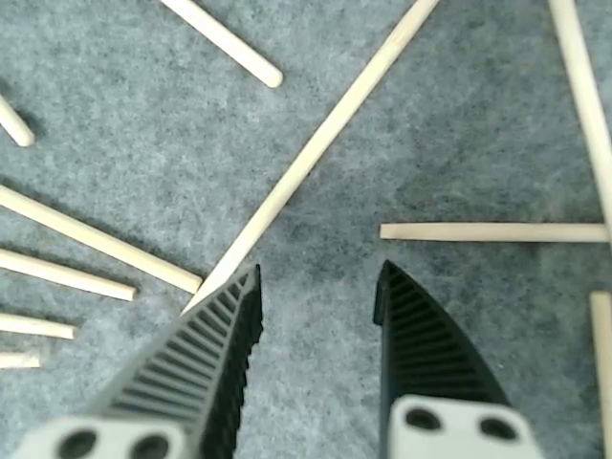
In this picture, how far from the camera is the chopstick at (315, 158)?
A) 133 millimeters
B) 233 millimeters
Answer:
A
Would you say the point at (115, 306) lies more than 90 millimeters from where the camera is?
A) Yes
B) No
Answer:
A
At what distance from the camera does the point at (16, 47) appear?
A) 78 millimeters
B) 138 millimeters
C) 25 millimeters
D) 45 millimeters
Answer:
B
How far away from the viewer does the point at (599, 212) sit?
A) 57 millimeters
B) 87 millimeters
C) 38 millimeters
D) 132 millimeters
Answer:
D
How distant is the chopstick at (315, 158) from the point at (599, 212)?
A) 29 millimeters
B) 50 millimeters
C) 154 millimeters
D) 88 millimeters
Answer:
D
